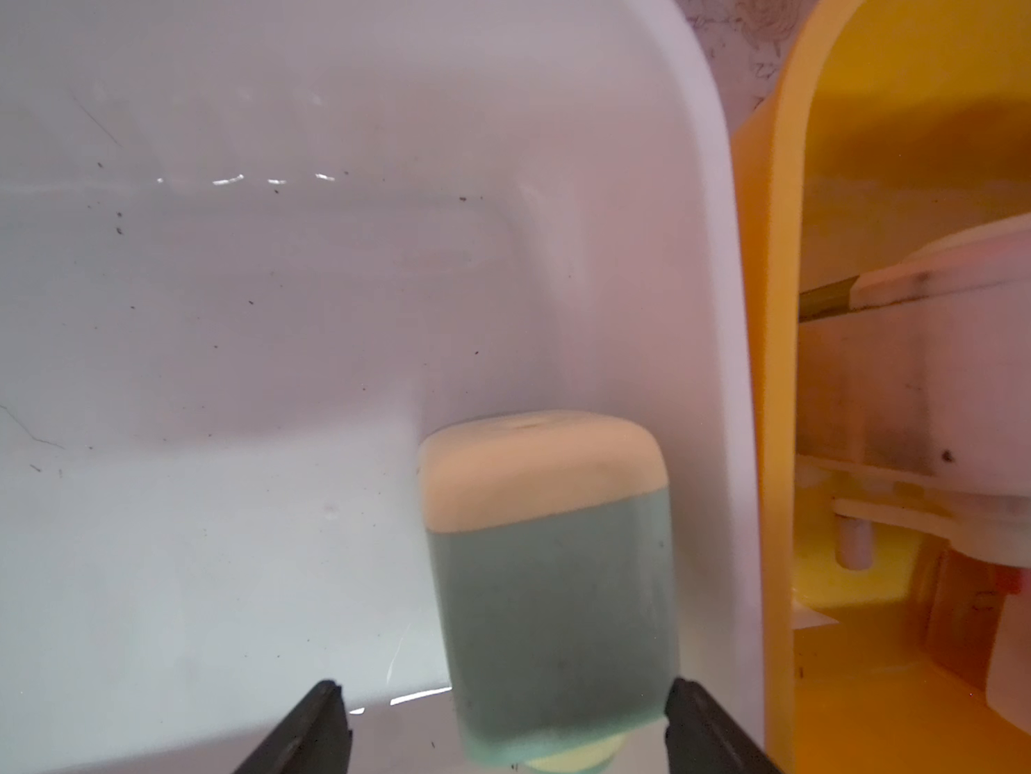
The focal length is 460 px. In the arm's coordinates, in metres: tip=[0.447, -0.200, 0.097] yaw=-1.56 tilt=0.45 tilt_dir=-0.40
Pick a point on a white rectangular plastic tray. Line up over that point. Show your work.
White rectangular plastic tray: at (249, 238)
Where the gripper would land: (512, 695)
Offset right in the picture ≈ -0.071 m
Offset up in the picture ≈ 0.106 m
Picture right, in the arm's axes = (cos(yaw), sin(yaw)) = (cos(-1.56), sin(-1.56)) = (0.011, -1.000)
Picture up, in the arm's axes = (-sin(yaw), cos(yaw)) = (1.000, 0.011)
Move = offset right · picture right + offset up · picture up = -0.071 · (0.011, -1.000) + 0.106 · (1.000, 0.011) = (0.105, 0.072) m
Goal = tip + move = (0.447, -0.200) + (0.105, 0.072) = (0.552, -0.128) m
Distance to move = √(0.105² + 0.072²) = 0.127 m
Lined up before the move (within 0.02 m)? 0.127 ≥ 0.02, so no
